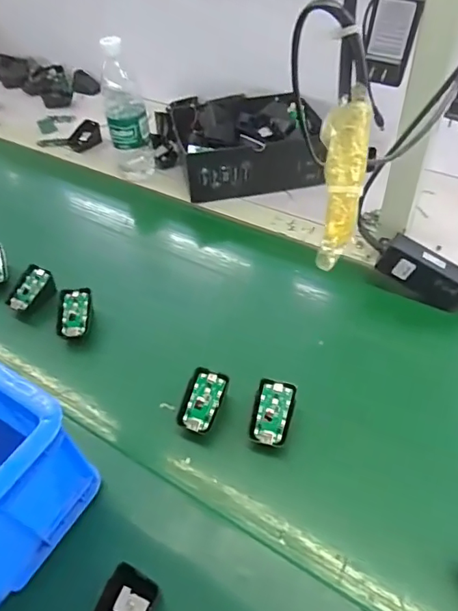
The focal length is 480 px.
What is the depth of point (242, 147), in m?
0.789
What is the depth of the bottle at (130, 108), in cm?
81.2
